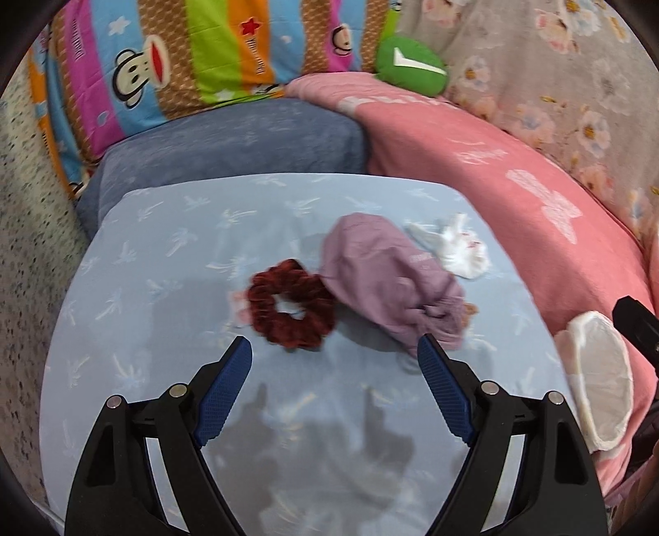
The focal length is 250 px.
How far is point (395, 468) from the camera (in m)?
0.155
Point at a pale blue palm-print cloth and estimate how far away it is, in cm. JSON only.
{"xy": [335, 440], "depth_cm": 16.9}
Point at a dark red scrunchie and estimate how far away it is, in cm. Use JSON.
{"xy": [289, 280], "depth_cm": 22.2}
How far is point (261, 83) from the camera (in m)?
0.696
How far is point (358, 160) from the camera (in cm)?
69.9
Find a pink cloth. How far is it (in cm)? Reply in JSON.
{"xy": [525, 203], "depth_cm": 37.9}
